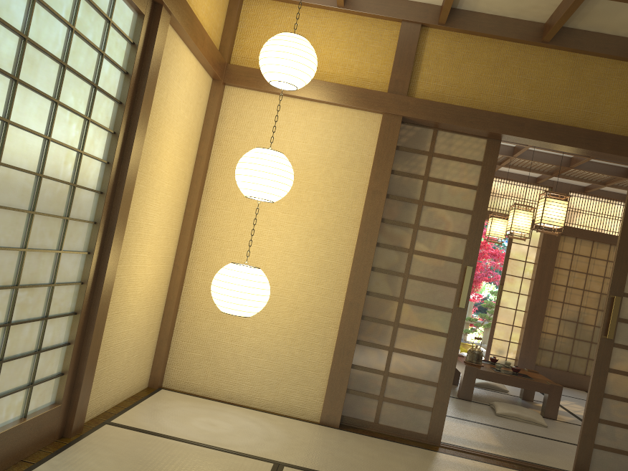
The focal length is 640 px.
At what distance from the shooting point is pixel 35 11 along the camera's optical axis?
2.26m

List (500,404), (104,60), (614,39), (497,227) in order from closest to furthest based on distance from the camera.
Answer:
(104,60) < (614,39) < (500,404) < (497,227)

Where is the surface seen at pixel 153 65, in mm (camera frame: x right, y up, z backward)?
(-822, 871, -3266)

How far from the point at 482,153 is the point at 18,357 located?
11.0ft

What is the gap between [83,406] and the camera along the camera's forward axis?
324cm

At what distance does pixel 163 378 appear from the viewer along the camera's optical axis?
4558mm

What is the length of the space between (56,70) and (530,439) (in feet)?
15.2

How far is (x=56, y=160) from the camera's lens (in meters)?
2.61

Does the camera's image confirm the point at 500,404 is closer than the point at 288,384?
No

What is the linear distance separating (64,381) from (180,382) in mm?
1541

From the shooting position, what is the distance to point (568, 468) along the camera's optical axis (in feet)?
15.1

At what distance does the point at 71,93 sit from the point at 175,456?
5.94 feet

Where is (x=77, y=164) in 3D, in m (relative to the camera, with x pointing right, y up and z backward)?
(-1.05, 0.31, -2.81)

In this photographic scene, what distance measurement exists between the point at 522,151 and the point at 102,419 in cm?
600

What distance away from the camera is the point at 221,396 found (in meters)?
4.52

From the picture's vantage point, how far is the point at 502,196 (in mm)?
9740

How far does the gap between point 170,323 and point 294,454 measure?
1.40 meters

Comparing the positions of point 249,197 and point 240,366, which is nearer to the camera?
point 249,197

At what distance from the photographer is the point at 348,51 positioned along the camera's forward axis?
458cm

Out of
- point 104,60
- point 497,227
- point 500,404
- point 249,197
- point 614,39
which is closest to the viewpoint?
point 104,60

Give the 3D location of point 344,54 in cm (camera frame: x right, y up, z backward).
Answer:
(22, 130, -458)

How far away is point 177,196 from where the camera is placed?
427 centimetres
